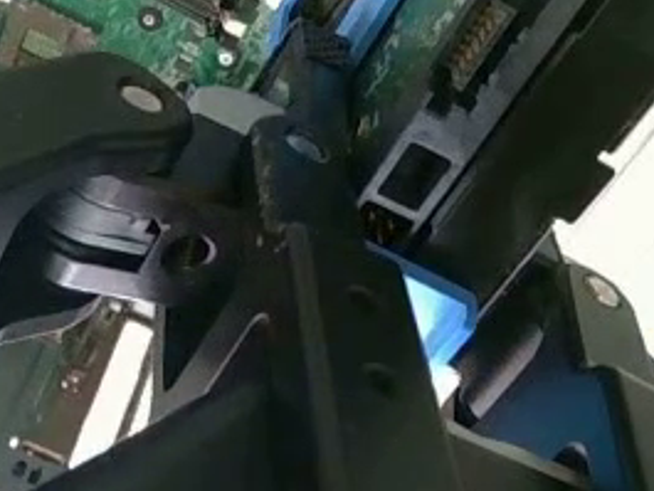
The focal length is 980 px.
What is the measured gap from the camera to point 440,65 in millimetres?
121

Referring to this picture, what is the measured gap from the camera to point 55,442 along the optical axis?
0.455 metres

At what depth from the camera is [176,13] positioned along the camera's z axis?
1.432 feet

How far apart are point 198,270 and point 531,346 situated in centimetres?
4.4

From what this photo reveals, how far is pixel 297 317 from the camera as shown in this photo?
8.8 cm

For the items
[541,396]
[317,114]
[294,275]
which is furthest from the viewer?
[317,114]

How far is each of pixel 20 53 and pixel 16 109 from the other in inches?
14.95

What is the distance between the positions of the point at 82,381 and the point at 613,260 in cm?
27.9

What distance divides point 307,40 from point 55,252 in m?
0.065

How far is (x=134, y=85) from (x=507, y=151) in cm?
4.7

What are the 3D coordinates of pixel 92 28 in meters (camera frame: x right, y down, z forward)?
(-0.108, -0.100, 0.445)

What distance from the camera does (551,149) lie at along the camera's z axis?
0.122 metres

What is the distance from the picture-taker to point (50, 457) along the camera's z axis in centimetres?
44.6

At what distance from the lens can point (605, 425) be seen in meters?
0.100

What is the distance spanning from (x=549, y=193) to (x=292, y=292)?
1.86 inches

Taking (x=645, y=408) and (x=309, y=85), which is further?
(x=309, y=85)

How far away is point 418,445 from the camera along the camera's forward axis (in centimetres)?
8.0

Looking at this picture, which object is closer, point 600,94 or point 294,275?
point 294,275

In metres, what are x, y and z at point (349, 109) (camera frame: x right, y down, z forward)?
(0.003, -0.020, 0.144)

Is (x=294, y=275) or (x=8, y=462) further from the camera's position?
(x=8, y=462)

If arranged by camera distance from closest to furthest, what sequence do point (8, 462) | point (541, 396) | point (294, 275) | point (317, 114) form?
point (294, 275) < point (541, 396) < point (317, 114) < point (8, 462)

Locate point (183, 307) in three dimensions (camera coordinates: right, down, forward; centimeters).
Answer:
(-1.6, 0.7, 11.4)

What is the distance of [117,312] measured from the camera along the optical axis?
53.6 centimetres
